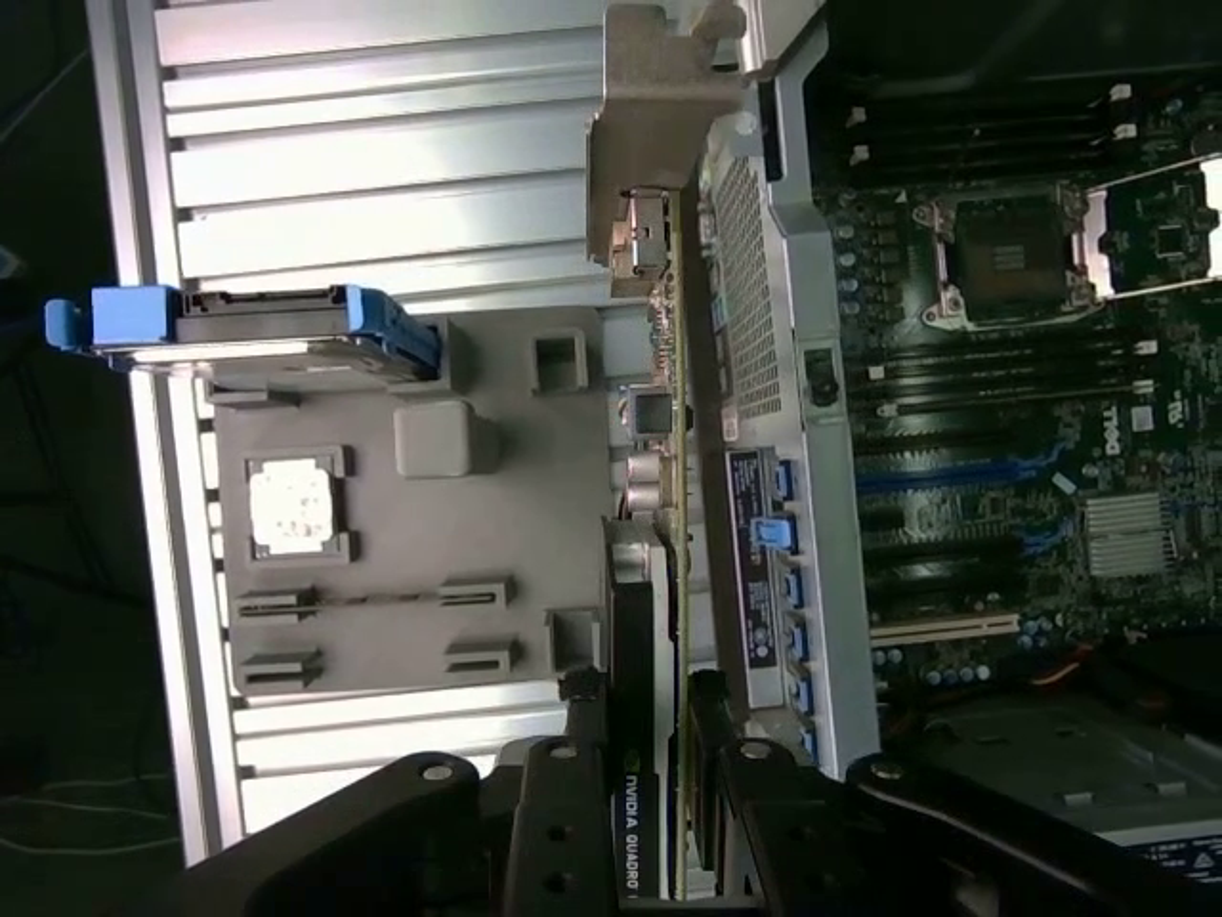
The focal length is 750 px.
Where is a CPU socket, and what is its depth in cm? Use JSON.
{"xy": [1012, 237], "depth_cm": 41.0}
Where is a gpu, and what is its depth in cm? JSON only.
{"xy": [644, 612], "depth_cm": 14.1}
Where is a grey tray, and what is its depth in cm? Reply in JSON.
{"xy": [499, 554], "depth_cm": 42.5}
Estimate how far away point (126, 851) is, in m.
1.268
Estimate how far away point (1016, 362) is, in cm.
41.1
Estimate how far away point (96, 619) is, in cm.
123.6
